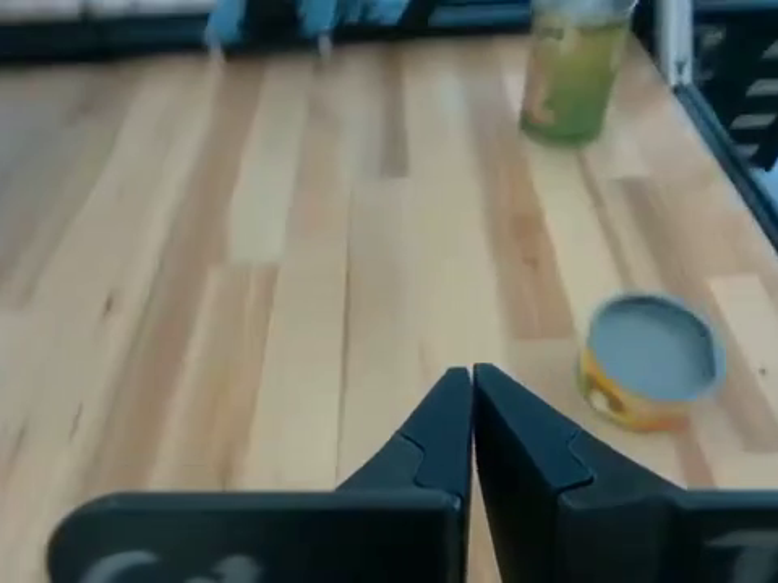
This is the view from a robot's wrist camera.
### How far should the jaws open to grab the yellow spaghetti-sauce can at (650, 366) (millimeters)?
About 59 millimeters

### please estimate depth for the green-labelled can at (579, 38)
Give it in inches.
About 13.3 inches

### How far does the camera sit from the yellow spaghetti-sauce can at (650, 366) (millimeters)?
About 250 millimeters

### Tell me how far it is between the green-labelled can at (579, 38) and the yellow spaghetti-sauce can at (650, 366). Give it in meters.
About 0.220 meters

